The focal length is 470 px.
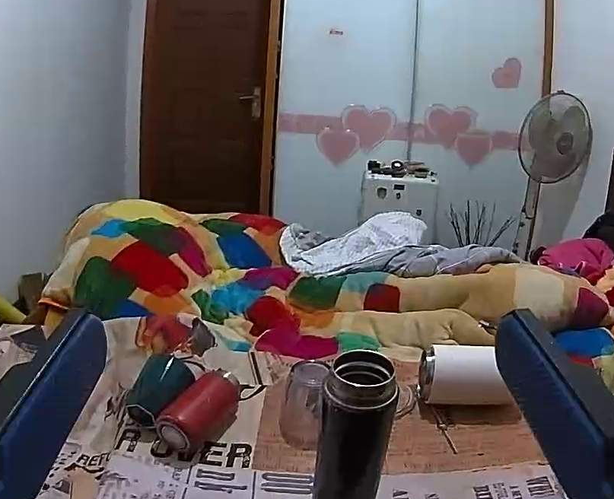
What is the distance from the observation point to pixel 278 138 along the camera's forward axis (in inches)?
94.29

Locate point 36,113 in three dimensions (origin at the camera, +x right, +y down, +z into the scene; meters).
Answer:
(-1.208, -0.565, 1.765)

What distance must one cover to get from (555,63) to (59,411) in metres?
2.74

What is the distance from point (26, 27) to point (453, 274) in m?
1.85

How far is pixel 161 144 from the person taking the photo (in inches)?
117.77

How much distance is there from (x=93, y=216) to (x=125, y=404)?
76.7cm

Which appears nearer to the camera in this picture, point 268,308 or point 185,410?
point 185,410

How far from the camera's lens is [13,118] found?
5.198ft

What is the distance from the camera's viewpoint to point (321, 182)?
245.8 cm

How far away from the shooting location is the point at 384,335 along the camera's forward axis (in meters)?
0.97

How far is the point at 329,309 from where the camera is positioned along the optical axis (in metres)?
1.08

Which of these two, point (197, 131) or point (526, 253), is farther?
point (197, 131)

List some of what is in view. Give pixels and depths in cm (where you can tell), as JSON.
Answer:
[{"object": "dark green cup", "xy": [157, 387], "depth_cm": 54.2}, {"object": "clear glass cup", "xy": [303, 393]}, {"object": "red cup", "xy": [196, 408], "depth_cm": 52.5}, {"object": "black flask", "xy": [351, 443], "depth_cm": 36.2}, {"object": "colourful quilt", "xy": [223, 276], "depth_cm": 120.0}, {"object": "white cup", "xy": [464, 373], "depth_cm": 57.7}]

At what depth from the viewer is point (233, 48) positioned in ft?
9.14

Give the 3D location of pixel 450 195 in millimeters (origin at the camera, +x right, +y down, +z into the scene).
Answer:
(782, -278, 2456)

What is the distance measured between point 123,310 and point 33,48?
1459 mm

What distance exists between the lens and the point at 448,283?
40.50 inches
